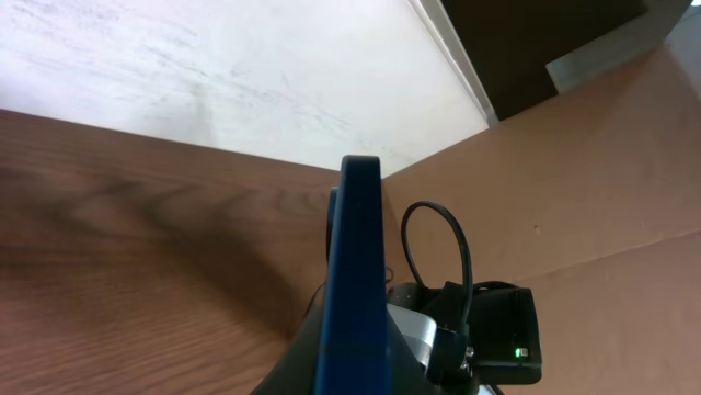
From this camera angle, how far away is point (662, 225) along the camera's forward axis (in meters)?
0.782

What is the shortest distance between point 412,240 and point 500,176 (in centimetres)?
31.6

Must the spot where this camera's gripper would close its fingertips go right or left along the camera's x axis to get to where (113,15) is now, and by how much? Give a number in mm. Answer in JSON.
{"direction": "left", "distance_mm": 194}

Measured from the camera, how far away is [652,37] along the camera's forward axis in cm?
79.5

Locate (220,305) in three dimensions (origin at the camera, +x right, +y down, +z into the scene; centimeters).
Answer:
(-17.2, 13.9, 46.0)

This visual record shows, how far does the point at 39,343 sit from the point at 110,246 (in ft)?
0.341

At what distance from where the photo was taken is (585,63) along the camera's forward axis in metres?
0.859

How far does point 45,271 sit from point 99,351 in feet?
0.286

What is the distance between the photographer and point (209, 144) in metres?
0.542

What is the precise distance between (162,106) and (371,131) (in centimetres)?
40.1

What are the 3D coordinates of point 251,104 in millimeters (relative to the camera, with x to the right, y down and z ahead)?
(-137, -125, 478)

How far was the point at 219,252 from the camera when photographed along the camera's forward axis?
1.608 ft

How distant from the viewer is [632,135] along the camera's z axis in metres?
0.809

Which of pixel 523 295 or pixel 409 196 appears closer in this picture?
pixel 523 295

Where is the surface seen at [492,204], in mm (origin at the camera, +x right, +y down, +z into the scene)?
(379, 18, 968)

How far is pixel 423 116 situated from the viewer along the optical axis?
29.18 inches

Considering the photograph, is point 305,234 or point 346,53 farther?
point 305,234

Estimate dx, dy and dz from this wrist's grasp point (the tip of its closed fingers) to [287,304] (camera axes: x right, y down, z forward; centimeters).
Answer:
(-10.4, 13.6, 47.3)

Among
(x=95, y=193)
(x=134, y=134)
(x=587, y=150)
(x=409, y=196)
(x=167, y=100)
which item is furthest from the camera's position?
(x=409, y=196)

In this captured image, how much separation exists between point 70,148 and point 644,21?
1.111 metres

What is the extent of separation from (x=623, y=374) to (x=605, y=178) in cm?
45.7

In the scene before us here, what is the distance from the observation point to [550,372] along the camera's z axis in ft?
2.917

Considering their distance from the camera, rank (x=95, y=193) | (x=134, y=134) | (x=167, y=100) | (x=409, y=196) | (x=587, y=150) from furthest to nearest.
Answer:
(x=409, y=196) → (x=587, y=150) → (x=134, y=134) → (x=167, y=100) → (x=95, y=193)

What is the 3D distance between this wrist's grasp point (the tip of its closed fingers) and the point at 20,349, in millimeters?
338

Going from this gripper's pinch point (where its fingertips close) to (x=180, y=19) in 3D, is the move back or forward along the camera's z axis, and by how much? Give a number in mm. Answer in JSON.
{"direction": "forward", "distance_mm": 216}

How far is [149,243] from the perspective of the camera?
1.342ft

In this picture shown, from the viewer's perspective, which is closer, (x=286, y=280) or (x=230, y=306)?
(x=230, y=306)
